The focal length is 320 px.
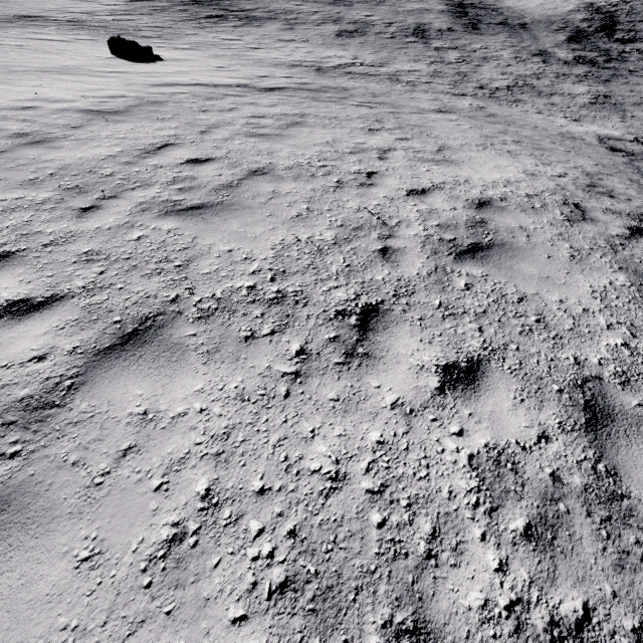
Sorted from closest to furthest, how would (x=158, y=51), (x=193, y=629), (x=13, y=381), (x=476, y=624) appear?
(x=193, y=629) → (x=476, y=624) → (x=13, y=381) → (x=158, y=51)

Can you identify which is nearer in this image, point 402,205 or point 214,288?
point 214,288

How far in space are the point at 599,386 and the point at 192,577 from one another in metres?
3.64

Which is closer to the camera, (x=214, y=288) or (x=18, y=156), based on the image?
(x=214, y=288)

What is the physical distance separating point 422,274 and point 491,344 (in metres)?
1.21

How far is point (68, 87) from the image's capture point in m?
9.34

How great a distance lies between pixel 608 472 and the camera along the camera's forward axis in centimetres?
241

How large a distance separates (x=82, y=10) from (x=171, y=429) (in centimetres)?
4028

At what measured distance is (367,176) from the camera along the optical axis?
6.25 metres

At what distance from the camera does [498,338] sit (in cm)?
337

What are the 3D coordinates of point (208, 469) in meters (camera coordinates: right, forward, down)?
(-0.75, 2.13, 0.98)

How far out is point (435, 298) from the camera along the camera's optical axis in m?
3.73

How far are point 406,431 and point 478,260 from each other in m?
2.97

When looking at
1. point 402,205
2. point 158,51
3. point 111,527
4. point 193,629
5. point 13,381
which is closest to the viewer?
point 193,629

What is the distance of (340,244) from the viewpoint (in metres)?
4.35

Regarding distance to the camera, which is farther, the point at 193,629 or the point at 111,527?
the point at 111,527

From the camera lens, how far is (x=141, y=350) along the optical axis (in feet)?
9.12

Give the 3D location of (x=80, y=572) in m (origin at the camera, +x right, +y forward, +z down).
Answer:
(-1.27, 1.70, 1.32)

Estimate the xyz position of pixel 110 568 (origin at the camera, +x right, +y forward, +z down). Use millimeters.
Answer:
(-1131, 1719, 1319)

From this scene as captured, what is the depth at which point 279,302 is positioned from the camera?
3408mm

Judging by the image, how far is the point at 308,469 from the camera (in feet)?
7.21

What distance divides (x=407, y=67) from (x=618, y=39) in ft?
112

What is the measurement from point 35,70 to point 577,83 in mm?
34119
